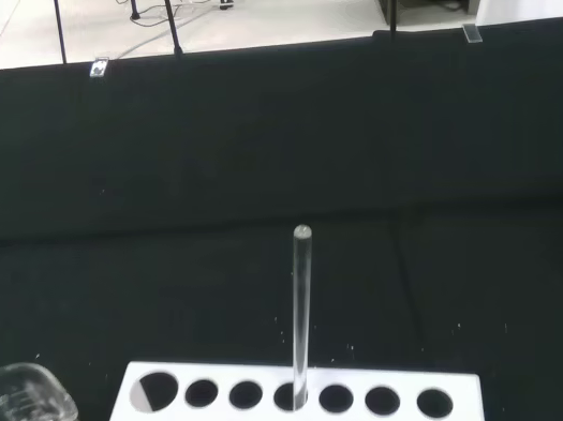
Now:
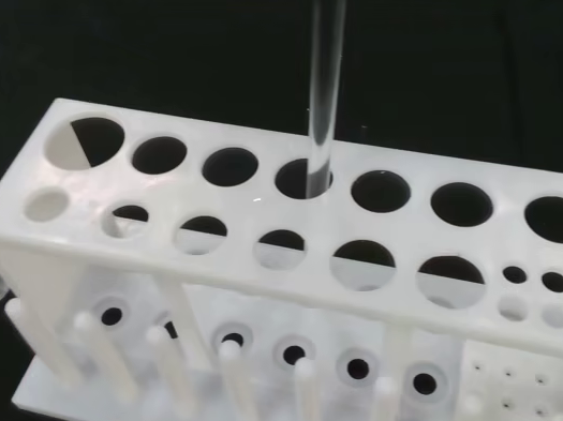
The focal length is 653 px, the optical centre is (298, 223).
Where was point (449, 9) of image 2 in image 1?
[362, 225]
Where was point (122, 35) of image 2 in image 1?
[136, 275]
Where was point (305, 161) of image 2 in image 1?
[291, 385]
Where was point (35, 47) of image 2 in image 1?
[75, 294]
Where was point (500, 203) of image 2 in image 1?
[403, 396]
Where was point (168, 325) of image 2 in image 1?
out of view
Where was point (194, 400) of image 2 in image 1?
out of view
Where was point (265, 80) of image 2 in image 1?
[244, 298]
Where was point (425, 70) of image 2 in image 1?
[351, 276]
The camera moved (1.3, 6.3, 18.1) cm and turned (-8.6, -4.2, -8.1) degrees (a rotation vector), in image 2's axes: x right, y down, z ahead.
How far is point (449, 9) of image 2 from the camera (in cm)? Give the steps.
Same point in image 1: (362, 225)
Lens distortion: small
Corrected for the turn = (362, 225) rotated by (8.6, 4.2, 8.1) degrees = (418, 139)
Parallax in y = 139 − 9 = 130 px
Pixels from centre = 139 − 223 = -84 px
Depth = (focal length × move down − pixels from centre × move ahead) / parallax = (653 × 6.3 − (-84) × 18.1) / 130 = (4113.9 − (-1520.4)) / 130 = 5634.3 / 130 = 43.3 cm
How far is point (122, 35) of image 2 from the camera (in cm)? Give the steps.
Same point in image 1: (136, 275)
Lens distortion: small
Corrected for the turn = (136, 275) rotated by (8.6, 4.2, 8.1) degrees = (187, 157)
Parallax in y = 157 − 35 = 122 px
Pixels from centre = 157 − 223 = -66 px
Depth = (focal length × move down − pixels from centre × move ahead) / parallax = (653 × 6.3 − (-66) × 18.1) / 122 = (4113.9 − (-1194.6)) / 122 = 5308.5 / 122 = 43.5 cm
